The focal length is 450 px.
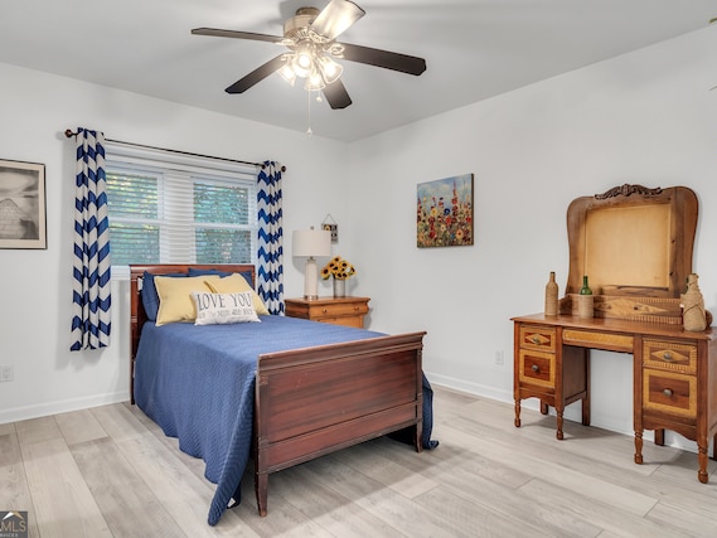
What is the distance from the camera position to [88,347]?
135 inches

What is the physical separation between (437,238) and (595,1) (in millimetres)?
2204

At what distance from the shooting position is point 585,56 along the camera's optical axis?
310 centimetres

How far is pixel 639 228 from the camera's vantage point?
3027 millimetres

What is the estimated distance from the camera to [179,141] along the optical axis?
13.0 feet

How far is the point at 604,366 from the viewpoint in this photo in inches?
126

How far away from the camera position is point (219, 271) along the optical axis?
3.98 meters

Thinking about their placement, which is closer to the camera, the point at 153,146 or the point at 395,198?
the point at 153,146

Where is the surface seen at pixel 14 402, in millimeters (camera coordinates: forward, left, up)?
(3217, 2484, -964)

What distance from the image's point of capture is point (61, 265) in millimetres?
3402

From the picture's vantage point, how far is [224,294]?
136 inches

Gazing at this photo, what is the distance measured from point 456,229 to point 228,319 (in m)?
2.14

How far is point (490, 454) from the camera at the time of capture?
273 centimetres

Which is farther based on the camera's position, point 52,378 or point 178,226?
point 178,226

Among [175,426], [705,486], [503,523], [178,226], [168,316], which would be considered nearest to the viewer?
[503,523]

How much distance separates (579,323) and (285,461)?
6.49 feet

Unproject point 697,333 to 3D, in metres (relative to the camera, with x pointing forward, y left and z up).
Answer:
(2.50, -1.85, -0.35)

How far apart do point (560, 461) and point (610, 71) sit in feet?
8.50

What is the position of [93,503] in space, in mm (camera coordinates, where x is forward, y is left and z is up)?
(2131, 1262, -1117)

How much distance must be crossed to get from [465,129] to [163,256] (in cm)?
292

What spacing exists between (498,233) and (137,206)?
307 cm

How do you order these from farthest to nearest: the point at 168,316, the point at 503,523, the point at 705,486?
the point at 168,316 → the point at 705,486 → the point at 503,523
